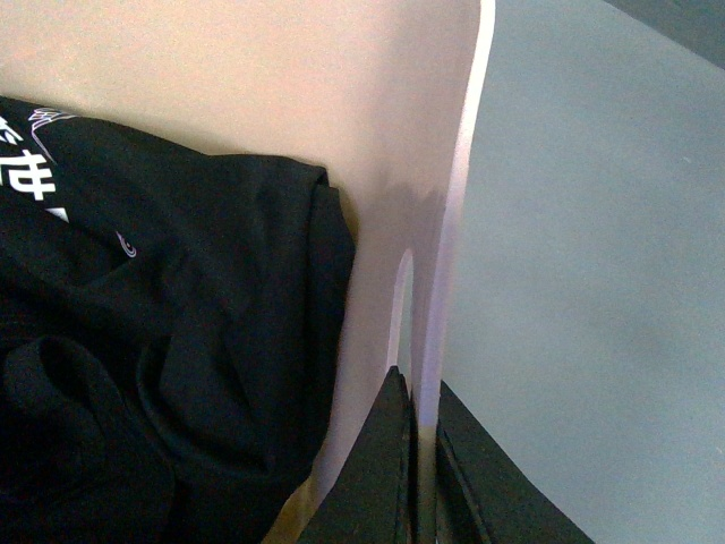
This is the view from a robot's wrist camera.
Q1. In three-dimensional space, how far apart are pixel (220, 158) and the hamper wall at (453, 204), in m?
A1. about 0.181 m

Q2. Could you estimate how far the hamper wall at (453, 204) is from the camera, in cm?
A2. about 7.7 cm

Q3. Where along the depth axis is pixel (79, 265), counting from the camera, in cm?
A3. about 23.1 cm

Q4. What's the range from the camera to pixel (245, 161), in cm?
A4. about 22.7 cm

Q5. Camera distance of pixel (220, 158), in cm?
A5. about 22.8 cm

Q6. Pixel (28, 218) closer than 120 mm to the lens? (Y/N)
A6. N

